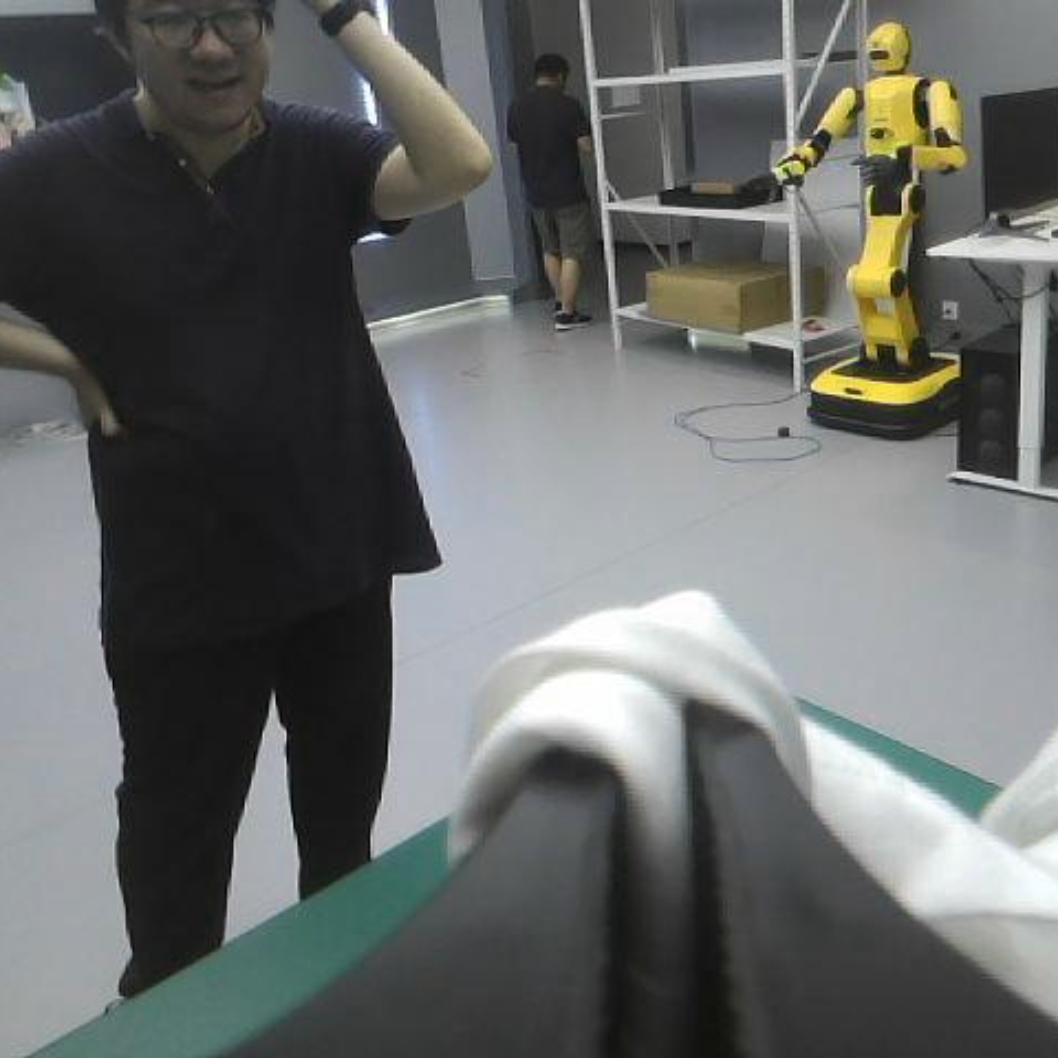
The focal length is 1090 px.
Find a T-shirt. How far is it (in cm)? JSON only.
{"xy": [258, 497], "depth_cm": 117.8}
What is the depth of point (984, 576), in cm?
288.9
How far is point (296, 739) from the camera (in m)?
1.503
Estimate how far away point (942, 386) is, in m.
3.838
